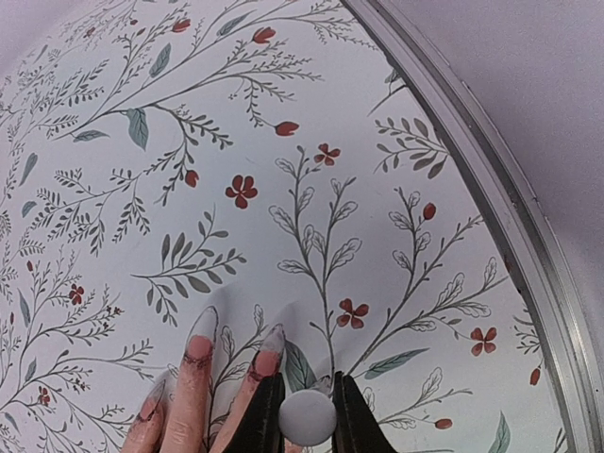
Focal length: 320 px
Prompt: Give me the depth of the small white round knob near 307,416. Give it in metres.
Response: The depth is 0.067 m.

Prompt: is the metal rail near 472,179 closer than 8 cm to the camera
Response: No

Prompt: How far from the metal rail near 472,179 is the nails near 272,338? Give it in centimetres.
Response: roughly 12.2 cm

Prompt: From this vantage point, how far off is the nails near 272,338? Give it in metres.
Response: About 0.128 m from the camera.

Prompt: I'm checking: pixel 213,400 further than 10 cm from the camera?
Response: Yes

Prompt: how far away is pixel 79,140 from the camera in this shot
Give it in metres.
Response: Roughly 0.192 m.

